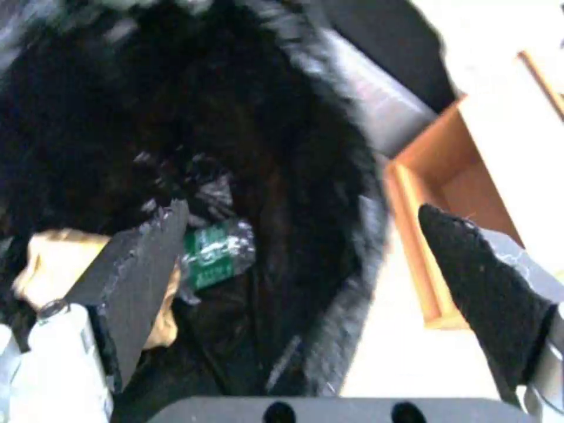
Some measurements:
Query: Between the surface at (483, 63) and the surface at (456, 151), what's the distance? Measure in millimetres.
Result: 218
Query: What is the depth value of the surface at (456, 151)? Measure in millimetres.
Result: 930
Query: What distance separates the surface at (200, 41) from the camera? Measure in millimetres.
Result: 214
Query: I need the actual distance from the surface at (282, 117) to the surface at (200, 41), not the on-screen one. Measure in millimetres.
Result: 80
